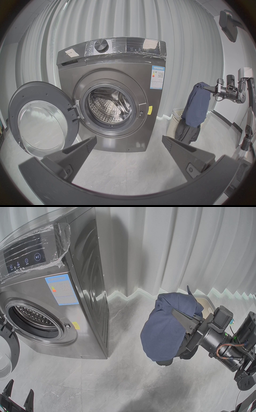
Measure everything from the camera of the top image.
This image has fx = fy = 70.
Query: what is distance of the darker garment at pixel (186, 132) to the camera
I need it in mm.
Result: The darker garment at pixel (186, 132) sits about 430 millimetres away.
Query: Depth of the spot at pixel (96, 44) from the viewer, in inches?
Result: It's roughly 8.9 inches from the lens.
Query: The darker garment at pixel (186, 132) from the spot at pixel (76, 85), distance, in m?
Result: roughly 0.850 metres
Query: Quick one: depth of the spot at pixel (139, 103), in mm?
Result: That's 366 millimetres.
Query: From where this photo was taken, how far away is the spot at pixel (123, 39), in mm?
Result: 234 millimetres.
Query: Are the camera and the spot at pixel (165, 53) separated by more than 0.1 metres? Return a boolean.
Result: True
